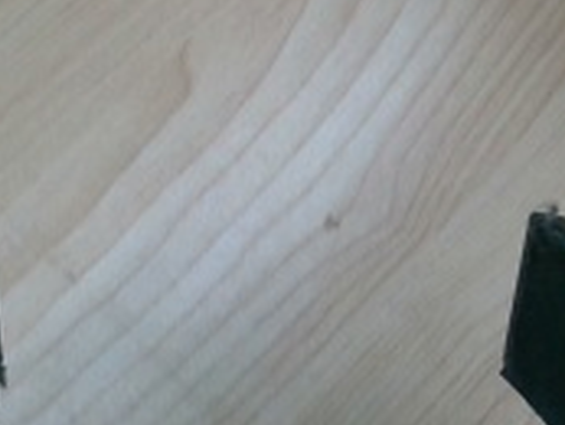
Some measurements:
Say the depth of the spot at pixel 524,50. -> Looks like 19.6 centimeters.
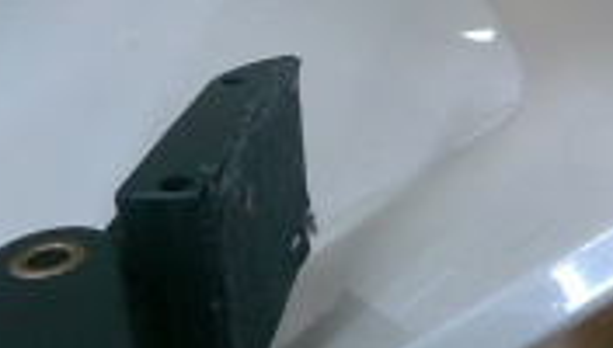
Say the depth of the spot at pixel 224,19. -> Looks like 17.0 centimeters.
